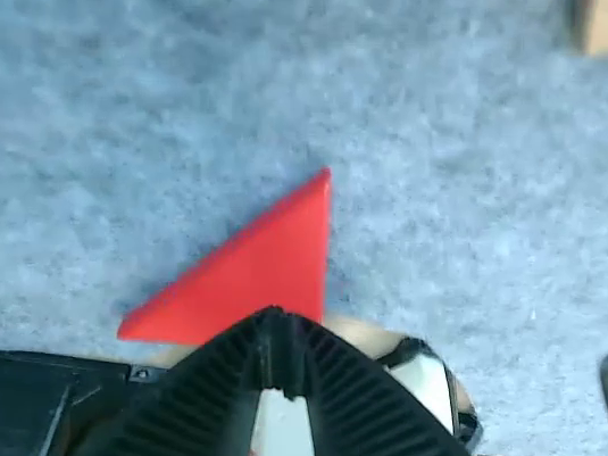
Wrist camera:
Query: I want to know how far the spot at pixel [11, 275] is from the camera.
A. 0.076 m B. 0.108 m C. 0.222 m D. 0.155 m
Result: D. 0.155 m
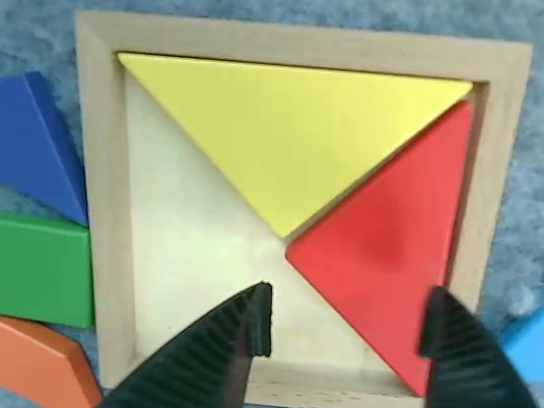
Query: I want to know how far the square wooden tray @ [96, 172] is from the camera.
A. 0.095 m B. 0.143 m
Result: B. 0.143 m
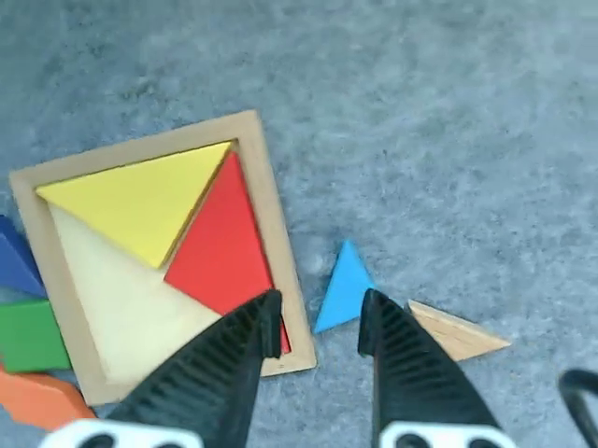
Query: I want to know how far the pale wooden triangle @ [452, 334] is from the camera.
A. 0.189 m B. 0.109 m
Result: A. 0.189 m
